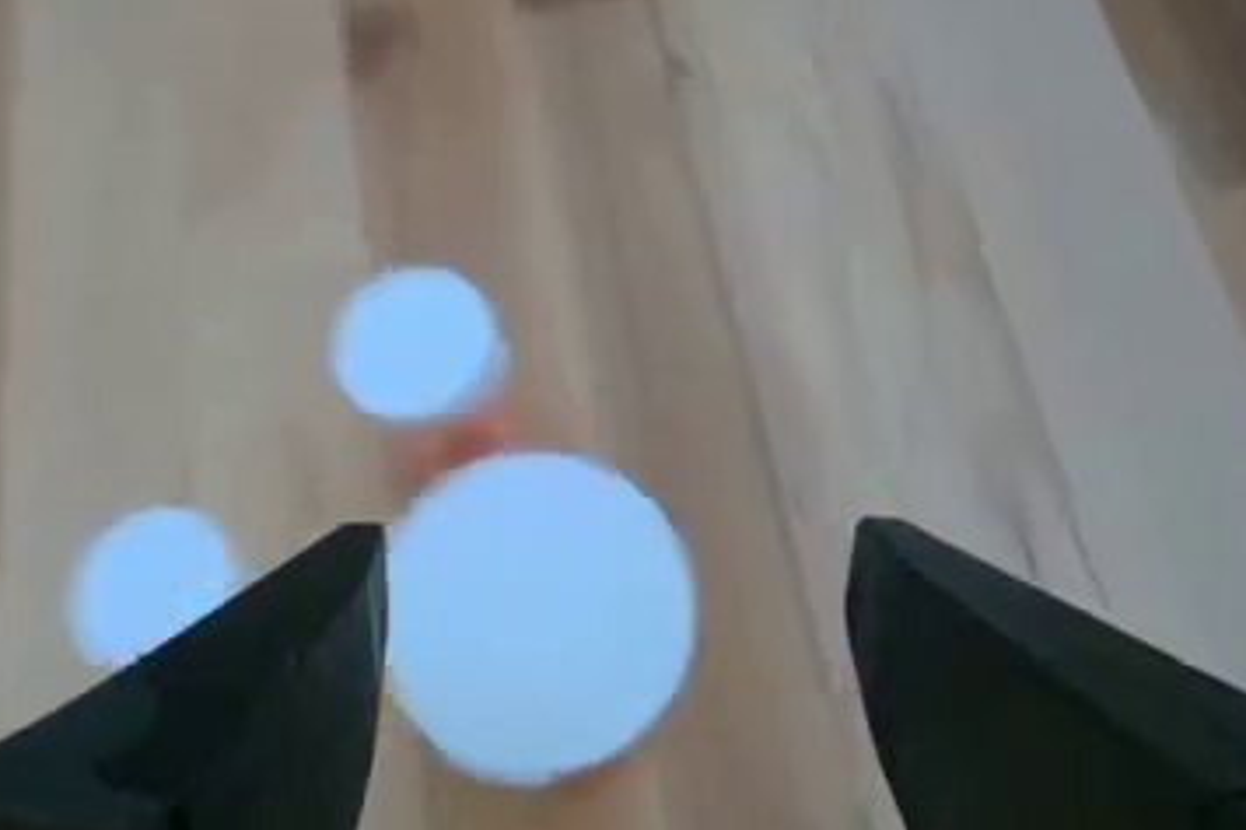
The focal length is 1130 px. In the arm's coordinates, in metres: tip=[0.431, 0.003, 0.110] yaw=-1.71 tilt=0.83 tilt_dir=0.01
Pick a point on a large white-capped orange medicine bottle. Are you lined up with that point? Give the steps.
Large white-capped orange medicine bottle: pixel (540, 611)
Going straight down, the gripper lands at: (649, 667)
Offset right in the image ≈ -0.014 m
Offset up in the image ≈ 0.007 m
Image right, in the arm's axes = (cos(yaw), sin(yaw)) = (cos(-1.71), sin(-1.71)) = (-0.139, -0.990)
Image up, in the arm's axes = (-sin(yaw), cos(yaw)) = (0.990, -0.139)
Move = offset right · image right + offset up · image up = -0.014 · (-0.139, -0.990) + 0.007 · (0.990, -0.139) = (0.009, 0.013) m
Target = tip + move = (0.431, 0.003) + (0.009, 0.013) = (0.440, 0.016) m
Distance to move = √(0.009² + 0.013²) = 0.016 m
Lined up (within 0.02 m)? 0.016 < 0.02, so yes
